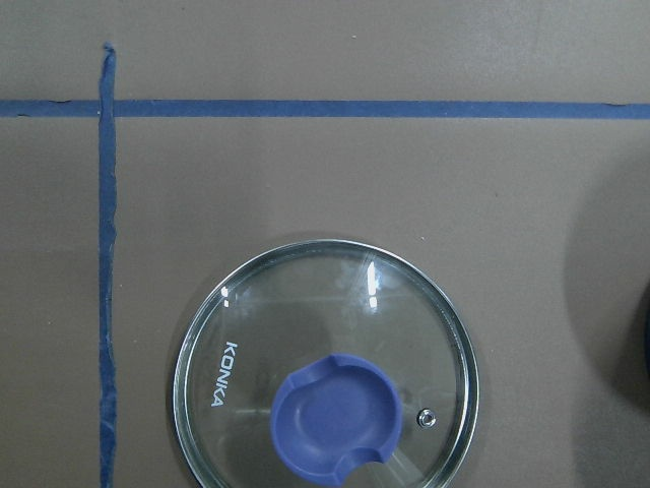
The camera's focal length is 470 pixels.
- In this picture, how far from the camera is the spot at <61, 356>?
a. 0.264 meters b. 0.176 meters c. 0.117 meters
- a
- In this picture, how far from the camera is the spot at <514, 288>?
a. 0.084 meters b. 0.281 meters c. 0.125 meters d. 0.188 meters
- b
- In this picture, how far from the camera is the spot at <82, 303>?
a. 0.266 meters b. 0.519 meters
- a
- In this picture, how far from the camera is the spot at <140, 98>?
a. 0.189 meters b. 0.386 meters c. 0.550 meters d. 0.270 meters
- d
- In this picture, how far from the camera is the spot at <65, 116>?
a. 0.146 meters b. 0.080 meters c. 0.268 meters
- c
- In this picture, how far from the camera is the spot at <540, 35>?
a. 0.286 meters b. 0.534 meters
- a
